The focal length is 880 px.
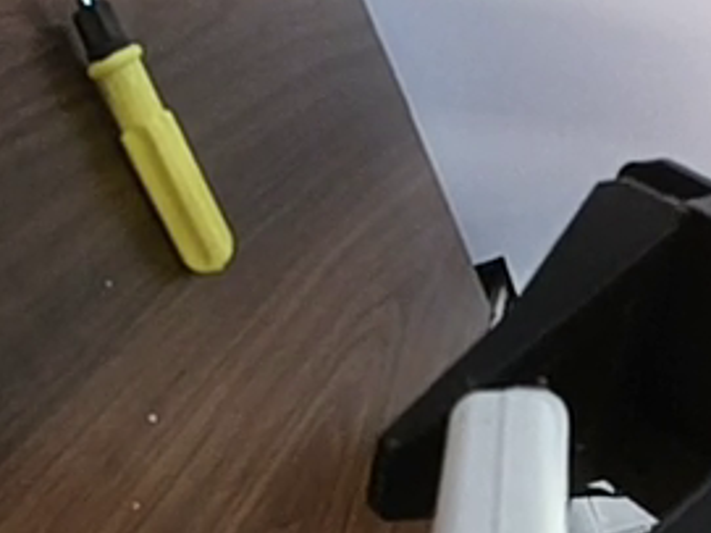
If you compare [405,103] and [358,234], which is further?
[405,103]

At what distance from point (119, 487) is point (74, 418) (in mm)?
23

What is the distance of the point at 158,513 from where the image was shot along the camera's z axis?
245mm

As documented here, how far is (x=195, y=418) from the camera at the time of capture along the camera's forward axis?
0.919ft

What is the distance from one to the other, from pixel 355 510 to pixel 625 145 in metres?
0.42

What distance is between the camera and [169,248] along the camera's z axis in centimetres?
29.8

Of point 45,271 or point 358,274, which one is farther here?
point 358,274

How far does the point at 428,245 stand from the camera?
58.3 cm

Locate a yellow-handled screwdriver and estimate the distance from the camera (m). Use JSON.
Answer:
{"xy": [142, 124], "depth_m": 0.283}

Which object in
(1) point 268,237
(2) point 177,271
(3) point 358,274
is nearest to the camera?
(2) point 177,271

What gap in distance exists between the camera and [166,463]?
0.26 metres

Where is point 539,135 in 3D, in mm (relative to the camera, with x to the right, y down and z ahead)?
(142, -104, 676)

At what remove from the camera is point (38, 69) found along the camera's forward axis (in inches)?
10.27

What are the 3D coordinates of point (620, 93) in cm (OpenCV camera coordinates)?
(20.1, -13.6, 65.0)

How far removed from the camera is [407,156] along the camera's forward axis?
1.985 feet

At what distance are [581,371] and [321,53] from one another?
38.6 cm

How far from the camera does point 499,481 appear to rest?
0.340ft

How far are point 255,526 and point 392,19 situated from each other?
478 millimetres
